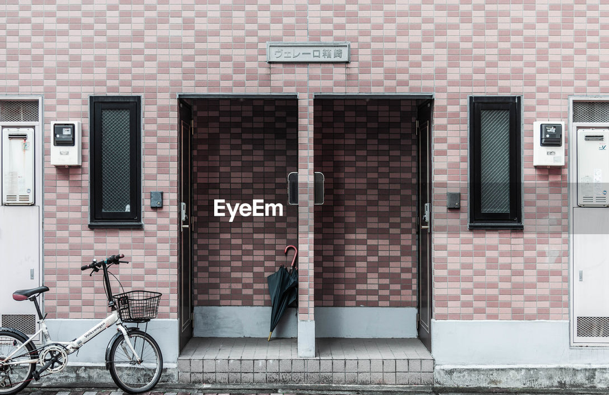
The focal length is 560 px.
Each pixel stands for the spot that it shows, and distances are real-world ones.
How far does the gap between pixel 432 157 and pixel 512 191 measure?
990 millimetres

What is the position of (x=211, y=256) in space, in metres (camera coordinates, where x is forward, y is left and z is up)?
(7.47, 1.25, -0.79)

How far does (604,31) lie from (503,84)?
1.32 m

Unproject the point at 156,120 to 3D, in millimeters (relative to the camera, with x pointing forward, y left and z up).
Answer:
(6432, 1705, 889)

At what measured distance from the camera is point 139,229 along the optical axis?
21.0ft

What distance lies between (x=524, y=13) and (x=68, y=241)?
586cm

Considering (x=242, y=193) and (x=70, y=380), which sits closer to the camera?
(x=70, y=380)

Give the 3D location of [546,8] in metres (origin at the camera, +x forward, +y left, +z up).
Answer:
(6.45, -2.78, 2.18)

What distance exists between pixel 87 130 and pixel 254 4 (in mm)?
2399

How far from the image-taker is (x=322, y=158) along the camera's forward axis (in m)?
7.48

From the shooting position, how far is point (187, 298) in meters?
7.14

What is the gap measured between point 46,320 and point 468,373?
15.9ft

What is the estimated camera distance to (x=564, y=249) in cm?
644

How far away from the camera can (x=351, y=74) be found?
21.1 feet

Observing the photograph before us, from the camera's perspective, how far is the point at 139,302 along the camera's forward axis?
6178 mm

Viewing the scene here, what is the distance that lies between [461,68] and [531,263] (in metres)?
2.38

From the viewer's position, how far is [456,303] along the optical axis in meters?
6.40

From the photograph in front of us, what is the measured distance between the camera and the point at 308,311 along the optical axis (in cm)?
639

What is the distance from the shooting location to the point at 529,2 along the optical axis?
6.45 metres

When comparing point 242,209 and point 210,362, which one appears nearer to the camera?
point 210,362
